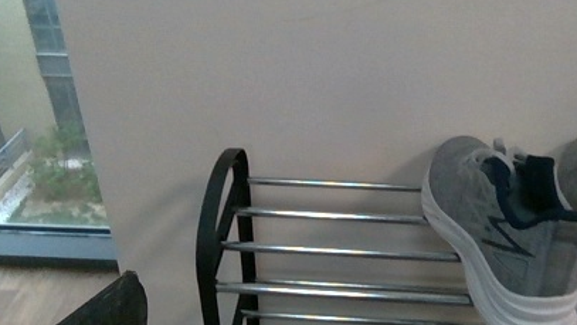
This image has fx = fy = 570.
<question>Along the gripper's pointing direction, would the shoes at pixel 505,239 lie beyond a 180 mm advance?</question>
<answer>yes</answer>
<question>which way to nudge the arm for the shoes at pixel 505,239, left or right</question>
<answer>right</answer>
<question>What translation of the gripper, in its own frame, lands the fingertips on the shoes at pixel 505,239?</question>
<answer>139 mm to the right, then 199 mm down, then 284 mm forward</answer>
